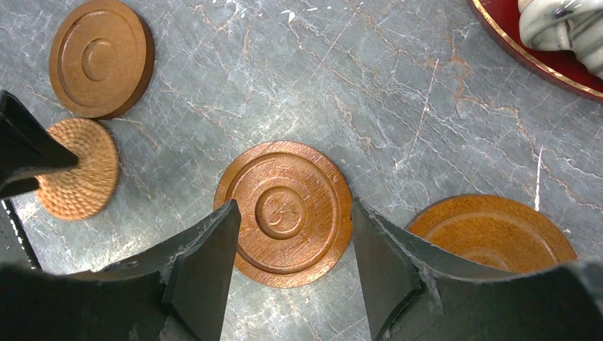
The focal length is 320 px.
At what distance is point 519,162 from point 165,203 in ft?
0.891

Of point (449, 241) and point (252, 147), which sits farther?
point (252, 147)

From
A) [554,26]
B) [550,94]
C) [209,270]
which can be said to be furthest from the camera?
[550,94]

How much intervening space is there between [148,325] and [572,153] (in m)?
0.250

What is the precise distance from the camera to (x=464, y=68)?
8.58 inches

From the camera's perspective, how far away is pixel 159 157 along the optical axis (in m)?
0.274

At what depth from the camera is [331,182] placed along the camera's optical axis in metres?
0.227

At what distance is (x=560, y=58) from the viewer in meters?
0.196

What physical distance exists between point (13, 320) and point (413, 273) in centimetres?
6.9

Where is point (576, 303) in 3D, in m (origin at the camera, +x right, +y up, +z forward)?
(0.030, -0.015, 0.034)

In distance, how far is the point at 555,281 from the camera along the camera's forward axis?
0.120 ft

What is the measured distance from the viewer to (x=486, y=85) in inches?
8.43

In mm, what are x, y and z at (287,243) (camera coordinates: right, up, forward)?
(-10, -55, 235)

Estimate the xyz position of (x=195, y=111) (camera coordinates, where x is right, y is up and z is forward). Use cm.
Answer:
(-9.1, 5.0, 26.7)

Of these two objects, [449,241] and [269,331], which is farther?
[269,331]

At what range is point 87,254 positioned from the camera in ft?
0.946

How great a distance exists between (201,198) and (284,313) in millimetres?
113

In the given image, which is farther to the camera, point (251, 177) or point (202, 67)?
point (202, 67)

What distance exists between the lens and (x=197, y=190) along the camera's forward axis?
0.864 ft

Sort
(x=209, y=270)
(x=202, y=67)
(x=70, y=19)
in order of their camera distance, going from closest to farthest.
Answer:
(x=209, y=270), (x=202, y=67), (x=70, y=19)

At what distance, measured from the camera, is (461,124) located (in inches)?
8.54

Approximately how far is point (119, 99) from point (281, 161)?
160 millimetres

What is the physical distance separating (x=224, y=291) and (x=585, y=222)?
0.223 meters
